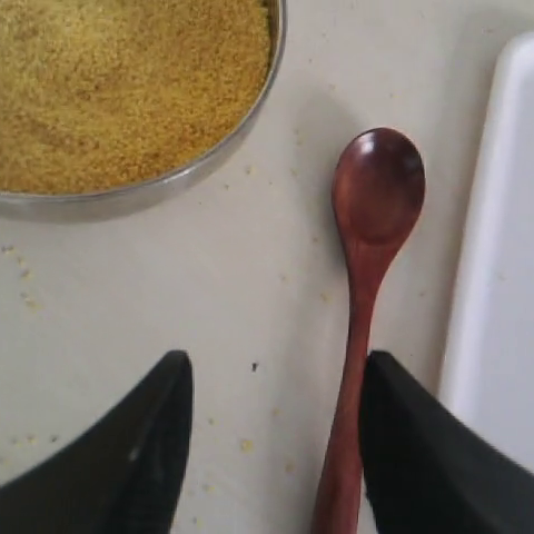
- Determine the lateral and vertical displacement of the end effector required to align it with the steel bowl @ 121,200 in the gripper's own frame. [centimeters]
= left: 4.5, then up: 2.9
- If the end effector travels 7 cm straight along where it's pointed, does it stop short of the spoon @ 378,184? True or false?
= true
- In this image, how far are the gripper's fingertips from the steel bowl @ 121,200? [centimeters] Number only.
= 7.4
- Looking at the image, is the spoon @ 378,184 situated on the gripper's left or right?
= right
